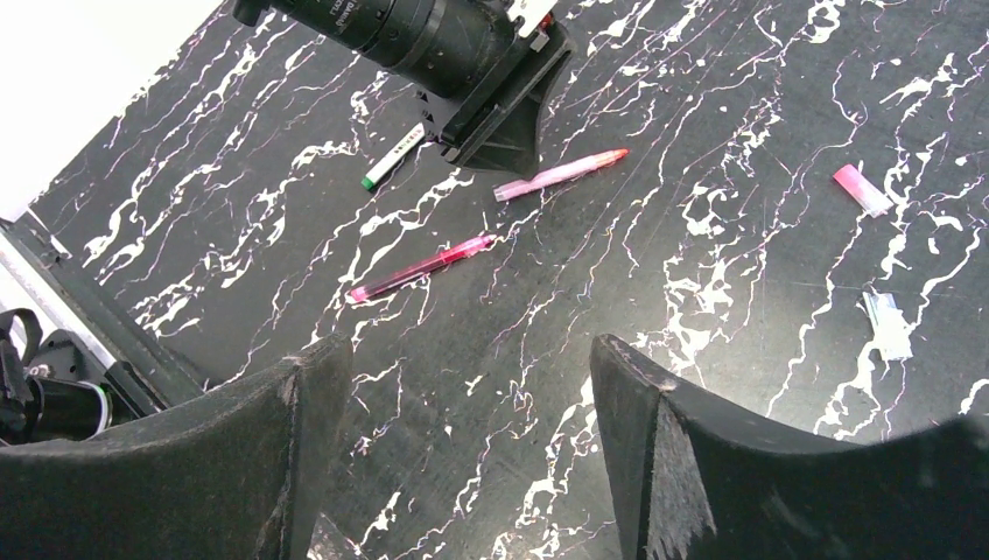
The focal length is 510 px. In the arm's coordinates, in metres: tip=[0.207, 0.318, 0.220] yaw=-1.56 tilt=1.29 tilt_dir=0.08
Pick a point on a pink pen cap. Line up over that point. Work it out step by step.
Pink pen cap: at (863, 191)
Where the gripper would land: (553, 431)
Error right in the picture: about 0.219 m
Error up in the picture: about 0.145 m
Picture right, in the arm's axes = (cos(yaw), sin(yaw)) = (cos(-1.56), sin(-1.56)) = (0.011, -1.000)
Picture up, in the arm's axes = (-sin(yaw), cos(yaw)) = (1.000, 0.011)
Move = error right * picture right + error up * picture up = 0.219 * (0.011, -1.000) + 0.145 * (1.000, 0.011) = (0.147, -0.217) m
Target = tip + move = (0.207, 0.318) + (0.147, -0.217) = (0.354, 0.101) m
Length of the move = sqrt(0.147^2 + (-0.217)^2) = 0.262 m
Lined up to begin with (within 0.02 m)? 0.262 >= 0.02, so no
